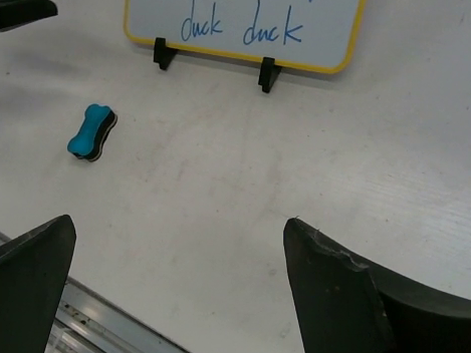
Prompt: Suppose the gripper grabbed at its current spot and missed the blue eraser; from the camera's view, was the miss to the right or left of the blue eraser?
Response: right

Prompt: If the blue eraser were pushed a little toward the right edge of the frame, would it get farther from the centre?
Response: no

